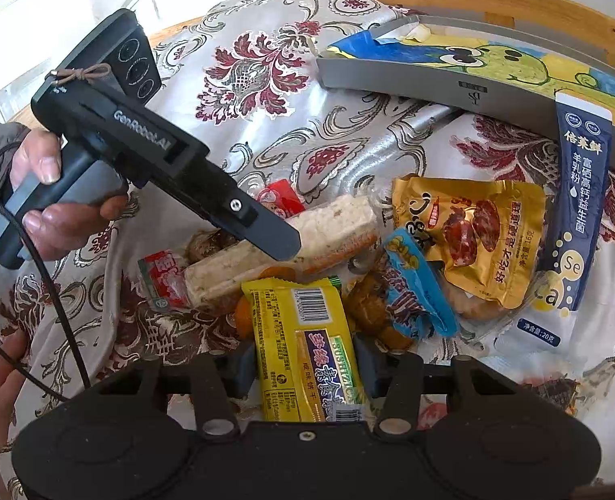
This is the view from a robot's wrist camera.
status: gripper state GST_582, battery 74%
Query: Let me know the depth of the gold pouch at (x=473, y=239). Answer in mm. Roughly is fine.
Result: The camera sees the gold pouch at (x=473, y=239) at a depth of 132 millimeters.
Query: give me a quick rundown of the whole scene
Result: A pile of packaged snacks and sachets sits on a shiny silver cloth with a dark red floral pattern. A black gripper is at the bottom of the view, and a hand on the left holds another black device. A grey box with a colorful cartoon design is at the top right.
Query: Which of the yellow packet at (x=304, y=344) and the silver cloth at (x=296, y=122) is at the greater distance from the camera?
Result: Given the yellow packet at (x=304, y=344) and the silver cloth at (x=296, y=122), the farther one from the lens is the silver cloth.
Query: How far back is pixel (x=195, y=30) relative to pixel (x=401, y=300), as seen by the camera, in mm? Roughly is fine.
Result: Pixel (x=195, y=30) is farther from the camera than pixel (x=401, y=300) by 193 millimeters.
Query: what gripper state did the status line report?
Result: GST_582
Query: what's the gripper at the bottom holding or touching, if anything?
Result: A yellow packet, between its jaws
